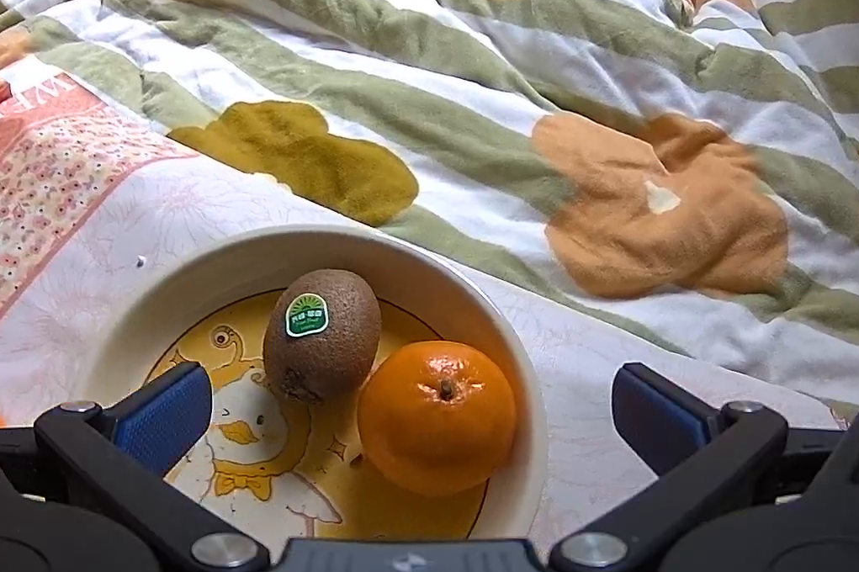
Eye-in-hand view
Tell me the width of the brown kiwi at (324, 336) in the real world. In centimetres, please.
4.7cm
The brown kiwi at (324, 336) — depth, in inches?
9.8in
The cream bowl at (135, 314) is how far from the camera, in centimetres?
26.9cm
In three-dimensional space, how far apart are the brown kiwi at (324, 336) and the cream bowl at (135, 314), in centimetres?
9.5cm
